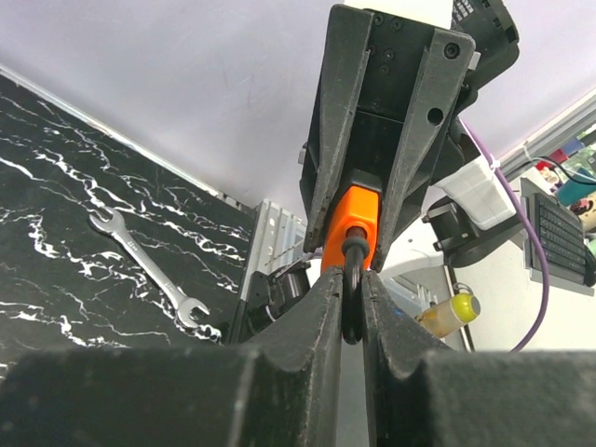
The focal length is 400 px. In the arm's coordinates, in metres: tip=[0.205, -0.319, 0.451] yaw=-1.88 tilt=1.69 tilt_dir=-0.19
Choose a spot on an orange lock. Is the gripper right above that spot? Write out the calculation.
Orange lock: at (354, 216)
Going straight down, the gripper lands at: (350, 275)
Offset right in the image: about -0.004 m
Offset up in the image: about 0.025 m
Image right, in the arm's axes = (cos(yaw), sin(yaw)) = (cos(-1.88), sin(-1.88)) = (-0.304, -0.953)
Image up, in the arm's axes = (-sin(yaw), cos(yaw)) = (0.953, -0.304)
Move = offset right * image right + offset up * image up = -0.004 * (-0.304, -0.953) + 0.025 * (0.953, -0.304) = (0.025, -0.004) m
New position = tip + move = (0.205, -0.319) + (0.025, -0.004) = (0.230, -0.323) m
Distance to move = sqrt(0.025^2 + (-0.004)^2) = 0.025 m
Lined up (within 0.02 m)? 0.025 >= 0.02, so no
